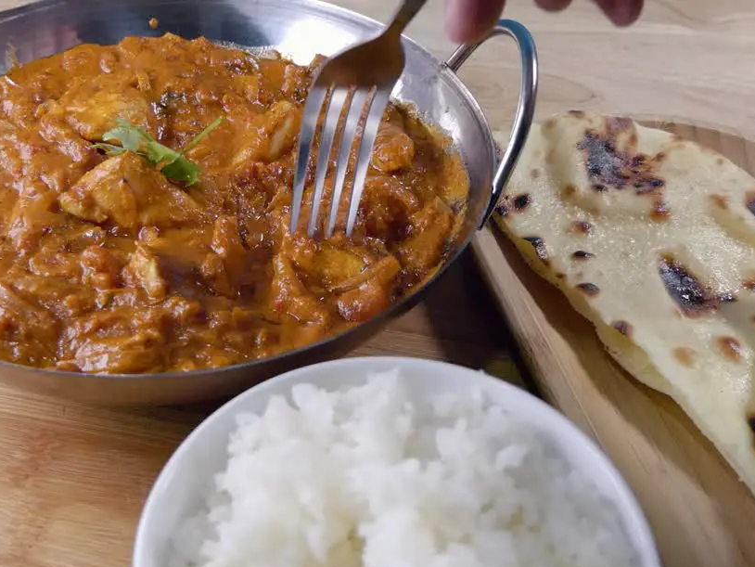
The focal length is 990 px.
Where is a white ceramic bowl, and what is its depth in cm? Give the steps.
Location: (335, 376)
Edge pixels: (149, 497), (608, 461)
Span in pixels = sqrt((608 - 149)^2 + (497 - 461)^2) = 460 px
Actual span: about 10.2 cm
Distance = focal length * actual span / span in pixels = 990 * 10.2 / 460 = 22.0 cm
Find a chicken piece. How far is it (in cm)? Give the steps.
Location: (129, 197)
Edge pixels: (61, 194), (199, 204)
Span in pixels = sqrt((199 - 61)^2 + (204 - 194)^2) = 138 px
Actual span: about 4.1 cm
Distance = focal length * actual span / span in pixels = 990 * 4.1 / 138 = 29.4 cm
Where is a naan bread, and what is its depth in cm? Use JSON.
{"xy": [668, 269], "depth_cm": 29.9}
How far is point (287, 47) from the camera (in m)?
0.38
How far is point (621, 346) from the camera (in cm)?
28.7
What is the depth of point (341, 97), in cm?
29.2
